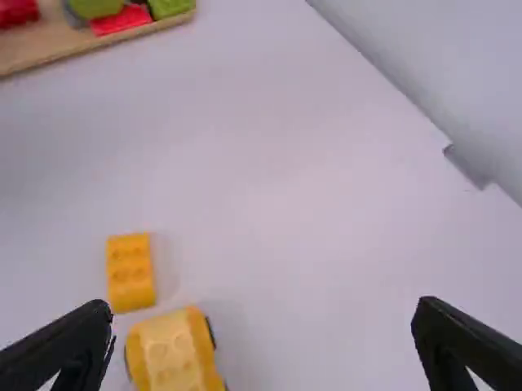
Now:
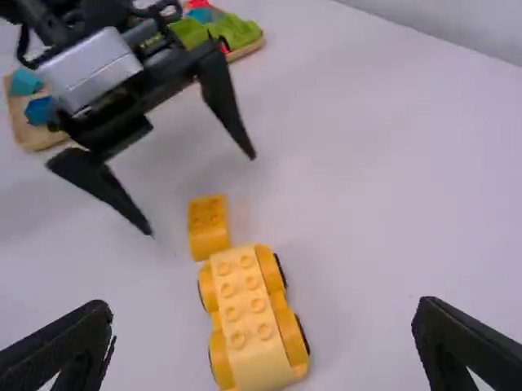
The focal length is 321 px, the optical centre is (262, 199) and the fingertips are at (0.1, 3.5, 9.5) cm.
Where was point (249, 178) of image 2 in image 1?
[172, 206]
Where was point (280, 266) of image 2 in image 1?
[211, 333]
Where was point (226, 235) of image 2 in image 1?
[151, 288]
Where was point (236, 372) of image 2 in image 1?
out of view
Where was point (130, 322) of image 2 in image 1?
out of view
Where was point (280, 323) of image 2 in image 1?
out of view
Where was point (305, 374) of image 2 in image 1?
out of view
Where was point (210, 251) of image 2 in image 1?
[134, 305]
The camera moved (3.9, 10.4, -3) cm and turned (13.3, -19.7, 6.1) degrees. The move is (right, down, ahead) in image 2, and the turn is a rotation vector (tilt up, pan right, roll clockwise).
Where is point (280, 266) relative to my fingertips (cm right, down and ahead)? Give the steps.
Match in image 1: (211, 333)
Lens distortion: small
With the camera's turn undone = (211, 333) rotated by (-13.3, 19.7, -6.1) degrees = (345, 434)
Shift in y = 434 - 266 = 168 px
Pixels from centre = 434 - 199 = 235 px
Depth = (focal length · move down - pixels from centre · move ahead) / shift = (321 · 10.4 - 235 · (-3)) / 168 = (3338.4 - (-705)) / 168 = 4043.4 / 168 = 24.1 cm
Right of the camera = (x - centre x) · depth / focal length = (280 - 262) · 24.1 / 321 = 1.4 cm
Down from the camera = (y - centre y) · depth / focal length = (266 - 199) · 24.1 / 321 = 5.0 cm
Offset = (right, down, depth) - fingertips = (1.4, 5.0, 24.1) - (0.1, 3.5, 9.5) = (1.3, 1.5, 14.6) cm
Between the fingers? no
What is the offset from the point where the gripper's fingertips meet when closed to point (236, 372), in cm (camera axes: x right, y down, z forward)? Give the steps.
Match in image 1: out of view, so can't triangulate
Depth ≈ 17.6 cm
Right of the camera = (x - centre x) · depth / focal length = (236 - 262) · 17.6 / 321 = -1.4 cm
Down from the camera = (y - centre y) · depth / focal length = (372 - 199) · 17.6 / 321 = 9.5 cm
Offset = (right, down, depth) - fingertips = (-1.4, 9.5, 17.6) - (0.1, 3.5, 9.5) = (-1.5, 6.0, 8.1) cm
Between the fingers? no
